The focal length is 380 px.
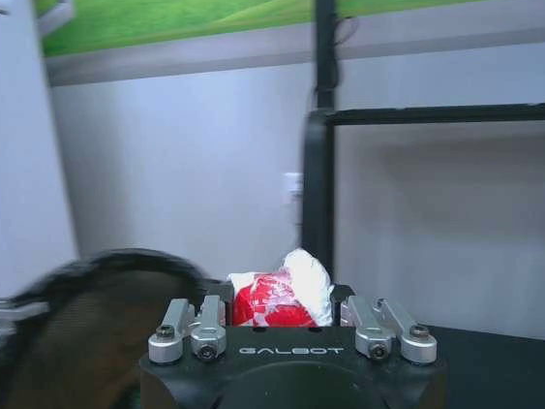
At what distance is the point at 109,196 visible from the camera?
46.38 inches

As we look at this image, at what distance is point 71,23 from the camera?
3.471ft

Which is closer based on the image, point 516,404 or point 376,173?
point 516,404

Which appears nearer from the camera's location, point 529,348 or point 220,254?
point 529,348

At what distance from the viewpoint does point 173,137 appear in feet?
3.43

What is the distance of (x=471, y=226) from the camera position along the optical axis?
84.8cm

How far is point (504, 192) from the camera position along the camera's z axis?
80.9 centimetres

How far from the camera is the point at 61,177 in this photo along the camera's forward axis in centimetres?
88.8

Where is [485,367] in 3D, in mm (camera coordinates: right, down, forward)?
(420, 323, 754)

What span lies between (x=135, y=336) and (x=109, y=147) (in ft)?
2.91

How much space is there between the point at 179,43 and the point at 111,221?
596mm

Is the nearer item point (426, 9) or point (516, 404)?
point (516, 404)

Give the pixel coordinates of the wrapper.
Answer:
(284, 299)

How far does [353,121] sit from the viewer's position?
1.919 ft

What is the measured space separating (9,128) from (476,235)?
1.02m

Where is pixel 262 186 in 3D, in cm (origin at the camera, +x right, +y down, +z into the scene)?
(-2.6, -4.7, 99.4)

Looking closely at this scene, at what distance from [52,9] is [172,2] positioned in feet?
1.33

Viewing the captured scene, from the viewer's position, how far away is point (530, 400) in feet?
2.20
